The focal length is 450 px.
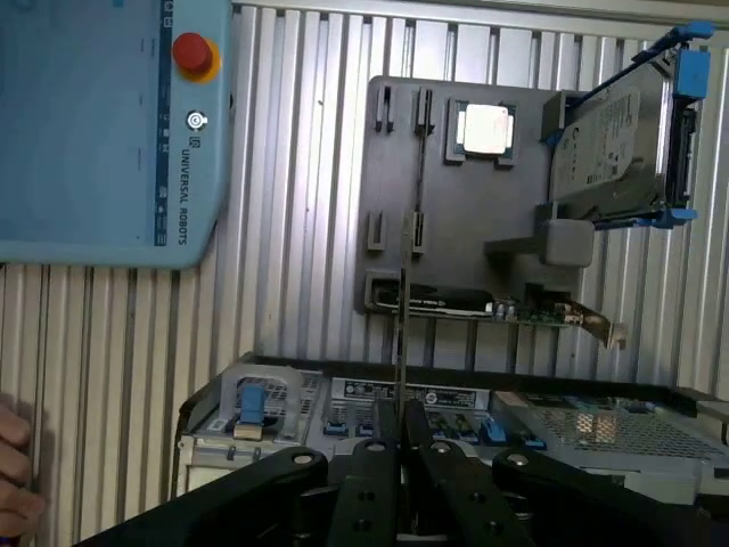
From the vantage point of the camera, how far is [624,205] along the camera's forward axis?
298 mm

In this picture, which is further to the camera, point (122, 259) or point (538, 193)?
point (538, 193)

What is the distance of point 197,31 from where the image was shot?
36.6cm

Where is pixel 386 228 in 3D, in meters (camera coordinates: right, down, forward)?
(0.021, -0.046, 0.408)

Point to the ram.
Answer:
[403, 343]

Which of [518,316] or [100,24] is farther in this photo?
[100,24]

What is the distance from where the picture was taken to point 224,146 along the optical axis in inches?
14.81

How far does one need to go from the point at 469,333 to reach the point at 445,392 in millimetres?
60

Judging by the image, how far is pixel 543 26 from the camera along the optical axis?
0.42 metres

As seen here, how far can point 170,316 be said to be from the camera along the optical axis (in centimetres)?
41.2

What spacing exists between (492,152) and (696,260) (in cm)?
23.0

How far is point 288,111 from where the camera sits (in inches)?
16.23

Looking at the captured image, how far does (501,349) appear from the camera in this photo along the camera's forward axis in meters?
0.42

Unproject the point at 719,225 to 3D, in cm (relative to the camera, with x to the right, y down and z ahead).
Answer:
(34.4, -5.2, 42.8)

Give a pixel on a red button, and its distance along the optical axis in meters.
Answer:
(191,51), 0.349 meters

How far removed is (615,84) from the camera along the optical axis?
0.32 m

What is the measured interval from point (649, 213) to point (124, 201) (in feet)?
1.30

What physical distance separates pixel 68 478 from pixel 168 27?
41.3 cm

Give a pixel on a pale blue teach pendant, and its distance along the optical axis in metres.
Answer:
[101,136], 0.376 metres
